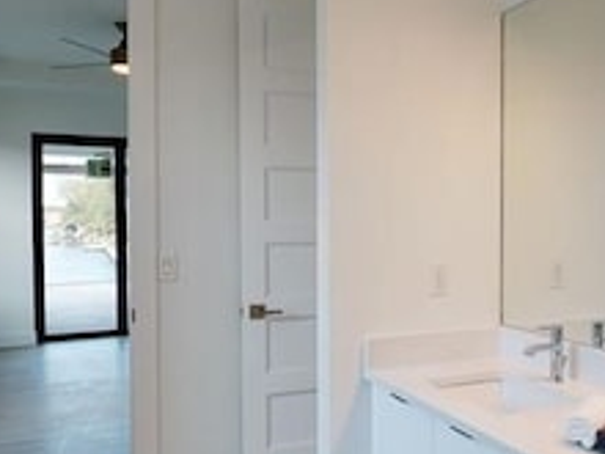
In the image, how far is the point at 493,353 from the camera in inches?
93.0

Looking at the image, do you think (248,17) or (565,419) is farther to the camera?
(248,17)

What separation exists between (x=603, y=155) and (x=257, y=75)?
1631 millimetres

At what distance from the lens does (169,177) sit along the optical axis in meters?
3.15

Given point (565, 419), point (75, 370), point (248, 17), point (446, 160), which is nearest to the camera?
point (565, 419)

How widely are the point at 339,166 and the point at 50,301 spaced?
6.25 meters

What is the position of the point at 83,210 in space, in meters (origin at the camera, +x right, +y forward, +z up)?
(-2.19, 7.97, 0.18)

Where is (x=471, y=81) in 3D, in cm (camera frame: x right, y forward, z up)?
(61, 235, 51)

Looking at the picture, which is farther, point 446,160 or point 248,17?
point 248,17

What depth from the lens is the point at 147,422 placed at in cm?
312

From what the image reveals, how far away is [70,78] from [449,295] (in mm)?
5735

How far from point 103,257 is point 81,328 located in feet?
2.59

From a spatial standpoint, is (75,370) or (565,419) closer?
(565,419)

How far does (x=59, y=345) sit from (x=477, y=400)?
6.30m

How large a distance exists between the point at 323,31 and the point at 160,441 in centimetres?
191

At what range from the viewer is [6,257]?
24.7ft

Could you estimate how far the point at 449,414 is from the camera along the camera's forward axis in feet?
5.70

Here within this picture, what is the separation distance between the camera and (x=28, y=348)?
24.4ft

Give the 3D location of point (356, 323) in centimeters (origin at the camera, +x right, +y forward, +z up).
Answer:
(20, 226, -31)

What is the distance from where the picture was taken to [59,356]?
6986 millimetres

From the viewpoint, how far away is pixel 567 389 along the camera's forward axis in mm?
1935

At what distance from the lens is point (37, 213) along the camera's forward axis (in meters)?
7.65

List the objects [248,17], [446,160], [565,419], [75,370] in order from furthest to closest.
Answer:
[75,370] → [248,17] → [446,160] → [565,419]
